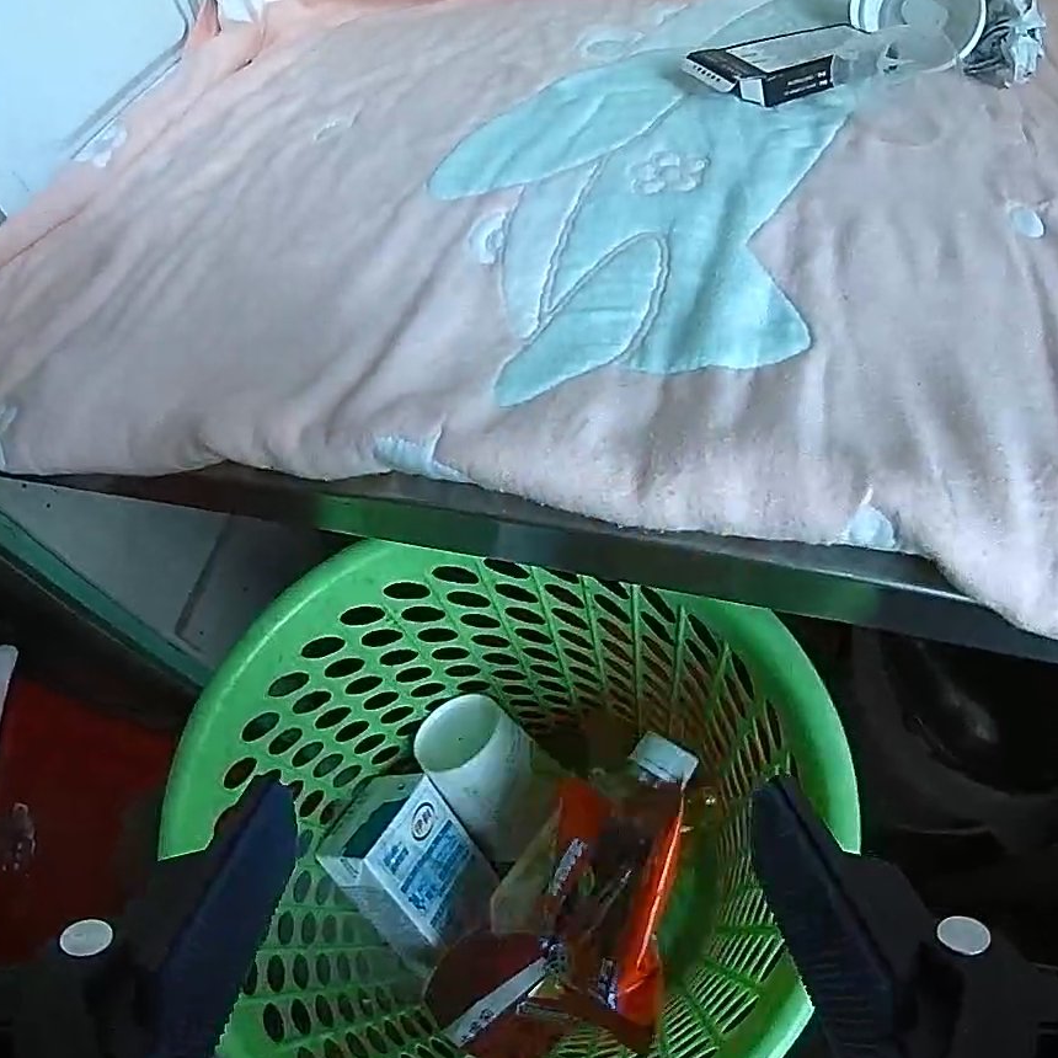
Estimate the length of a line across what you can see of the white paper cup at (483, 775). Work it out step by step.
Physical span ≈ 5.5 cm
Edge pixels: (451, 806), (527, 736)
Span in pixels = √((527 − 451)² + (806 − 736)²) = 103 px
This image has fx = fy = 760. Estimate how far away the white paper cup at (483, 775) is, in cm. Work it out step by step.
Depth = focal length × physical span / span in pixels = 760 × 5.5 / 103 = 40.6 cm
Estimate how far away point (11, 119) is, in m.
0.376
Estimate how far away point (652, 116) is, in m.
0.336
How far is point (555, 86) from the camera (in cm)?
36.8
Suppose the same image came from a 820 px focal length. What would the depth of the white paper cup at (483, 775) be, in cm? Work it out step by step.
Depth = focal length × physical span / span in pixels = 820 × 5.5 / 103 = 43.8 cm
